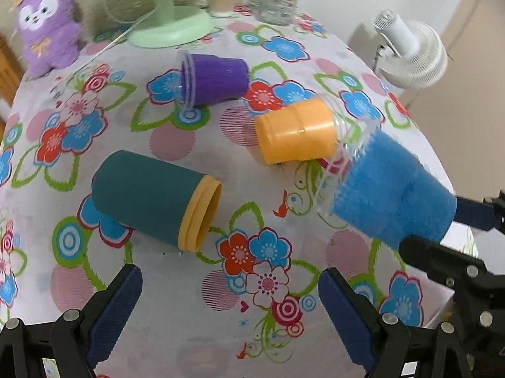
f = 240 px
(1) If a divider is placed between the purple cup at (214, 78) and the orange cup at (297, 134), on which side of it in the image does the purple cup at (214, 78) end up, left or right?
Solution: left
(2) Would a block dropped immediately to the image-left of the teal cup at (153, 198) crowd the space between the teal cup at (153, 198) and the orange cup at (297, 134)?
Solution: no
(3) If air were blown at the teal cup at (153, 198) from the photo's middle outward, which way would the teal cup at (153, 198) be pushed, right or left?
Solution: left
